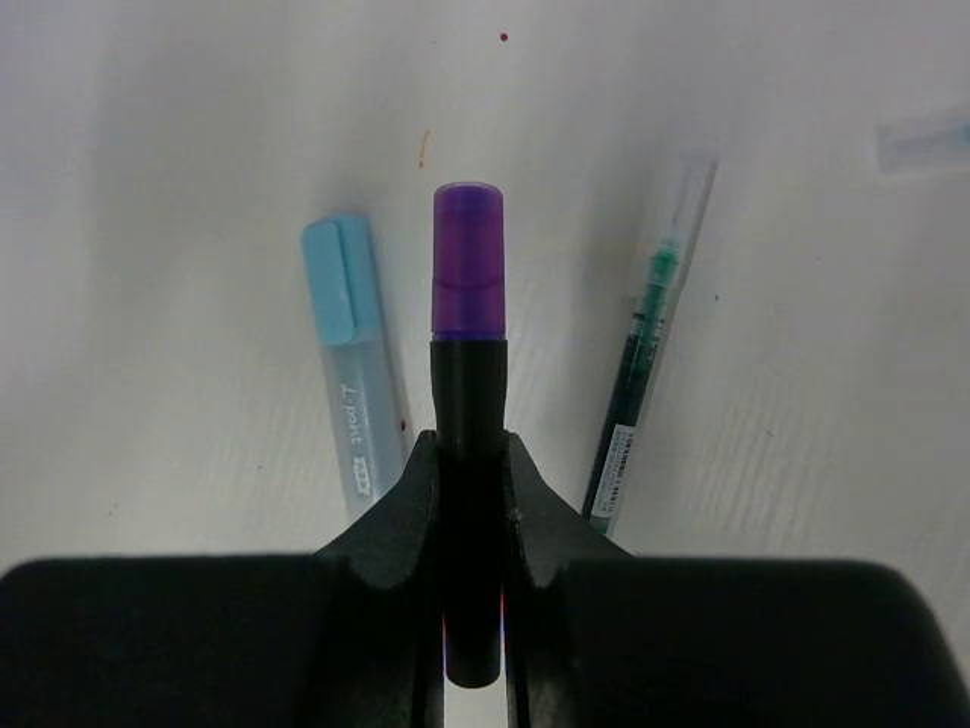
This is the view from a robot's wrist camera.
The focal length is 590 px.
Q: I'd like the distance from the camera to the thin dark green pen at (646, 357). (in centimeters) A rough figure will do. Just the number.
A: 18
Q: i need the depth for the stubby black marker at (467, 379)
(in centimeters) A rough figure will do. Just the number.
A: 12
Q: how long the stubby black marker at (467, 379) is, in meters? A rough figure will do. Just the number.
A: 0.10
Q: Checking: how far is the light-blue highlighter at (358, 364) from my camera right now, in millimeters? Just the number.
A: 203
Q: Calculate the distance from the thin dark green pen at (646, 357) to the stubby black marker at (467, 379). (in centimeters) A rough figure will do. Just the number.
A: 8
